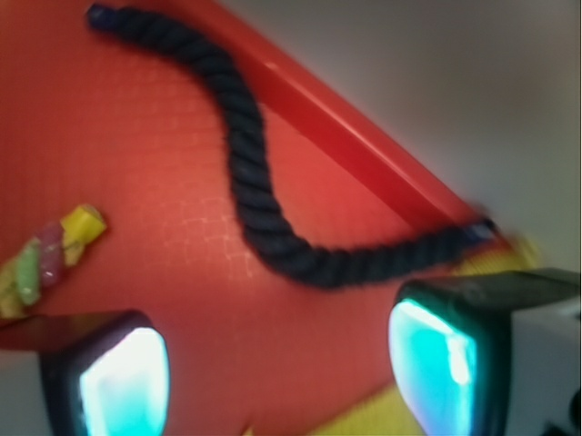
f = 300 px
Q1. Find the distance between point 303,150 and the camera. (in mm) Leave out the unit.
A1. 133

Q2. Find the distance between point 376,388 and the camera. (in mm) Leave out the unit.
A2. 125

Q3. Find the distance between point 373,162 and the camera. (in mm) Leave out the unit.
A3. 127

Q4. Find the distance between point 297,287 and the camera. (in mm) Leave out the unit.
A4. 126

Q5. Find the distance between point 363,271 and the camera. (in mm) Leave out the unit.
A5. 121

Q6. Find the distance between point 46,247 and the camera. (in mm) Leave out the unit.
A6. 100

